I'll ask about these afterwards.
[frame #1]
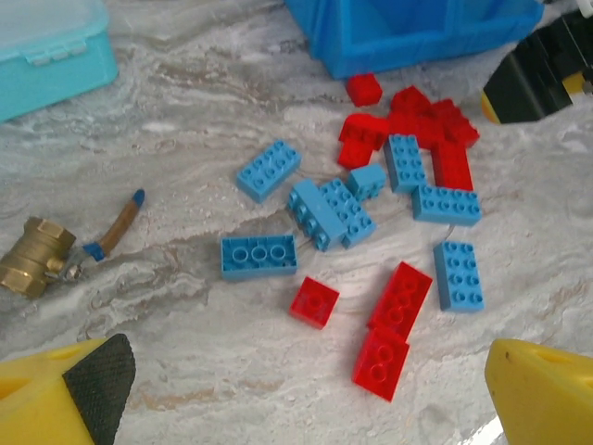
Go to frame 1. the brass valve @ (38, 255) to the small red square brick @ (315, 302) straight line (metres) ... 0.218
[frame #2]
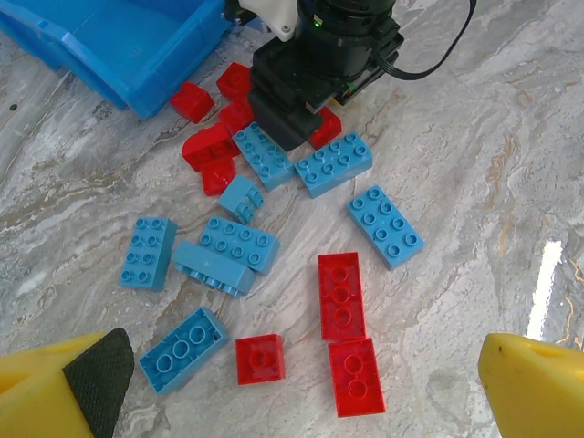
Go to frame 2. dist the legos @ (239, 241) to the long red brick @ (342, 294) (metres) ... 0.095
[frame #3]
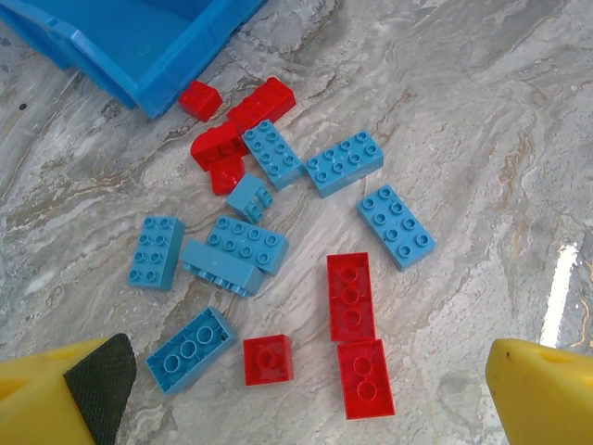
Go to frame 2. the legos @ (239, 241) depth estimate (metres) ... 0.300
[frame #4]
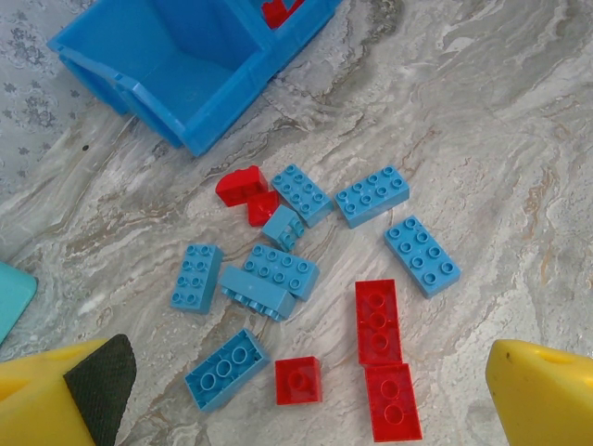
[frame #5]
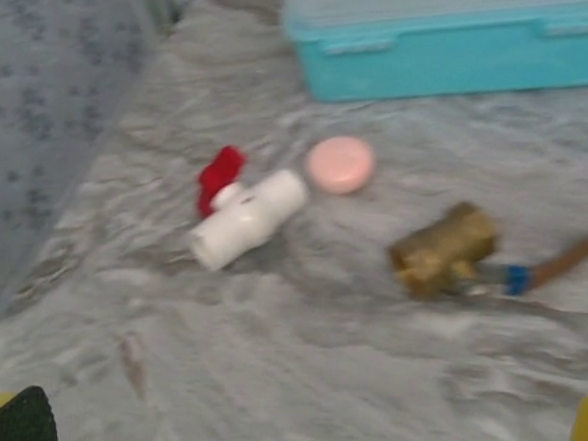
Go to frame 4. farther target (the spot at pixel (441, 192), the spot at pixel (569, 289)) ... spot at pixel (441, 192)
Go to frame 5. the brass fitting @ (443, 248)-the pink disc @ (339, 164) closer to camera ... brass fitting
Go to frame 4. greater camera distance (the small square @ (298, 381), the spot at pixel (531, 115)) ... spot at pixel (531, 115)
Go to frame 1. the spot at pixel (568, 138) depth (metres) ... 0.462
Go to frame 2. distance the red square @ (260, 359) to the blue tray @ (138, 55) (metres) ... 0.388
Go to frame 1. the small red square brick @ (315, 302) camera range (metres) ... 0.300
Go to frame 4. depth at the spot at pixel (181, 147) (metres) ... 0.461
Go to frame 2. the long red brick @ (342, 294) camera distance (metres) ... 0.271
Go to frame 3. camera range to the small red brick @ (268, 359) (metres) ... 0.263
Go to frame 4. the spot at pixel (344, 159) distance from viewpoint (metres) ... 0.385
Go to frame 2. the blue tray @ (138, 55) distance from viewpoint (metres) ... 0.436
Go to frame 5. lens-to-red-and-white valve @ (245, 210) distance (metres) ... 0.340
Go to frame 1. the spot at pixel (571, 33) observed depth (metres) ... 0.259
